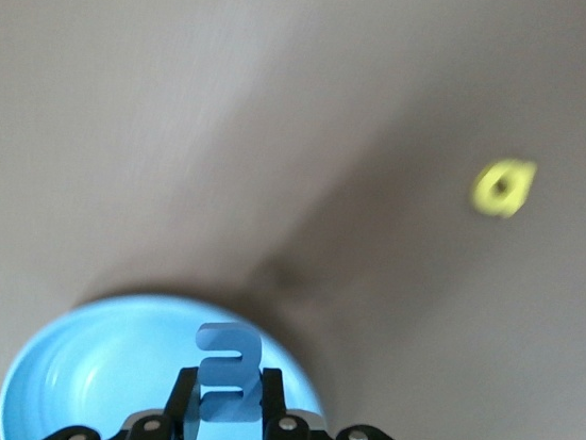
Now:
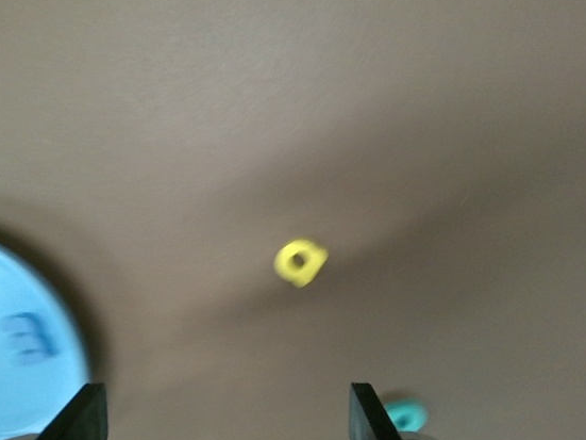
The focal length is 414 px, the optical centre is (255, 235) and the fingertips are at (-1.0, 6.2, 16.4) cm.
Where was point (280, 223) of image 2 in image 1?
[465, 156]
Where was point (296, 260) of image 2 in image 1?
[499, 187]
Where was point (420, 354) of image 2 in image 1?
out of view
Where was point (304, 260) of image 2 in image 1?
[509, 182]
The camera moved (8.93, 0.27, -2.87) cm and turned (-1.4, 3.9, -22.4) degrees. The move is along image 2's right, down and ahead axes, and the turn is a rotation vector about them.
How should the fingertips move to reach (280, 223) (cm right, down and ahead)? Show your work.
Match in image 1: (465, 156)
Lens distortion: small
Corrected for the turn = (465, 156) rotated by (1.4, -3.9, 22.4) degrees = (447, 227)
Shift in x = 447 − 280 = 167 px
Pixels from centre = 447 − 255 = 192 px
Depth = (focal length × move right − pixels from centre × move ahead) / shift = (414 × 8.93 − 192 × (-2.87)) / 167 = (3697.02 − (-551.04)) / 167 = 4248.06 / 167 = 25.4 cm
Right of the camera = (x − centre x) × depth / focal length = (280 − 255) × 25.4 / 414 = 1.5 cm
Down from the camera = (y − centre y) × depth / focal length = (223 − 235) × 25.4 / 414 = -0.7 cm
Offset = (right, down, depth) − fingertips = (1.5, -0.7, 25.4) − (-1.0, 6.2, 16.4) = (2.5, -6.9, 9.0) cm
Is that point where the fingertips would close? no
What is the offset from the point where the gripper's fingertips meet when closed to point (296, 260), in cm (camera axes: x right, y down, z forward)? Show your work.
Match in image 1: (499, 187)
Lens distortion: small
Corrected for the turn = (499, 187) rotated by (1.4, -3.9, 22.4) degrees = (465, 267)
Shift in x = 465 − 296 = 169 px
Pixels from centre = 465 − 255 = 210 px
Depth = (focal length × move right − pixels from centre × move ahead) / shift = (414 × 8.93 − 210 × (-2.87)) / 169 = (3697.02 − (-602.7)) / 169 = 4299.72 / 169 = 25.4 cm
Right of the camera = (x − centre x) × depth / focal length = (296 − 255) × 25.4 / 414 = 2.5 cm
Down from the camera = (y − centre y) × depth / focal length = (260 − 235) × 25.4 / 414 = 1.5 cm
Offset = (right, down, depth) − fingertips = (2.5, 1.5, 25.4) − (-1.0, 6.2, 16.4) = (3.5, -4.7, 9.0) cm
Is that point where the fingertips would close? no
